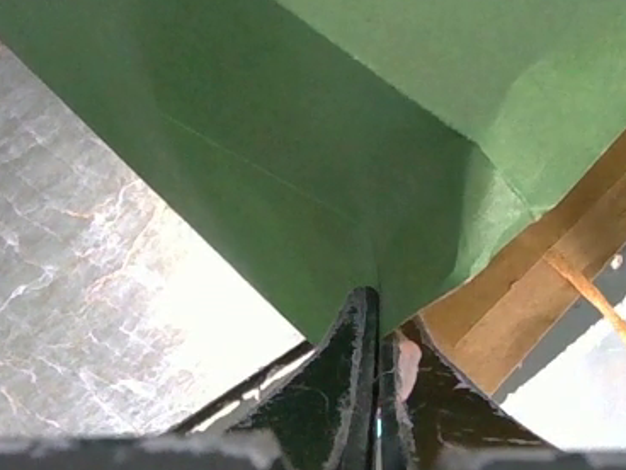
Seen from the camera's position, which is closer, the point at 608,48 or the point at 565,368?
the point at 608,48

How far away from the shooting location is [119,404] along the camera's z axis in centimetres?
35.4

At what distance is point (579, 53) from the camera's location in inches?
4.10

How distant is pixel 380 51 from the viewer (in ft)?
0.335

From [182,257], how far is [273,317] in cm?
6.0

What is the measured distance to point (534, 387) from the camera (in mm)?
497

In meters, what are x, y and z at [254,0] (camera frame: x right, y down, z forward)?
(-0.009, -0.035, 0.111)

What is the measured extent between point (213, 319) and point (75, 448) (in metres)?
0.338

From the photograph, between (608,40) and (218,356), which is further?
(218,356)

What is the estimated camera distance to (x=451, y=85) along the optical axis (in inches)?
3.94

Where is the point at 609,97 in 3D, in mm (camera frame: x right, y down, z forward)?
(46, -21, 110)

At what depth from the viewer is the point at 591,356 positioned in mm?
526

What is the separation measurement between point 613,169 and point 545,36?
0.113m

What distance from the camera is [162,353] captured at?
360 millimetres

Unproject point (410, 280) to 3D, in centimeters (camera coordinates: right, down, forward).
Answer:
(1.7, 0.8, 12.4)

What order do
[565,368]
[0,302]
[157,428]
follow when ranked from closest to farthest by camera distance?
[0,302] < [157,428] < [565,368]

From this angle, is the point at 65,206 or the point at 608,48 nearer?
the point at 608,48

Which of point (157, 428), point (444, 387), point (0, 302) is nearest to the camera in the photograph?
point (444, 387)

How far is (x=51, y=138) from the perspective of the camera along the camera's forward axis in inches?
12.55

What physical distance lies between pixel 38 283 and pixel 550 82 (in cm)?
27.2

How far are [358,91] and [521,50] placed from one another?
24 millimetres

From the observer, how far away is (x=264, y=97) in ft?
0.405

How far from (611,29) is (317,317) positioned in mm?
83
